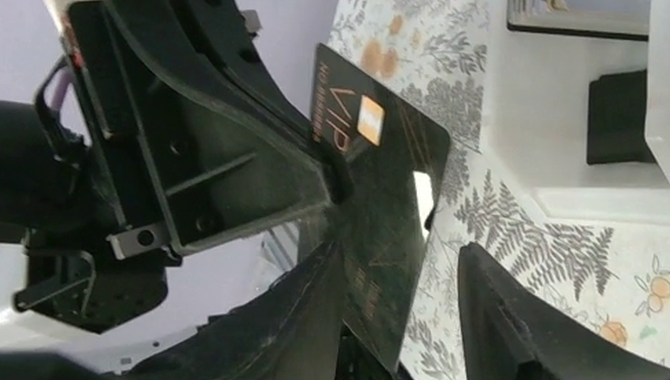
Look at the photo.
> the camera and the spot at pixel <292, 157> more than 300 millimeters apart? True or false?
false
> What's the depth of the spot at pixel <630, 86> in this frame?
About 33.2 centimeters.
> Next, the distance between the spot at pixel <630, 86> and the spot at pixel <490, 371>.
About 29.8 centimeters apart.
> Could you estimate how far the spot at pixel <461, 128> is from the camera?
Around 48.1 centimeters.
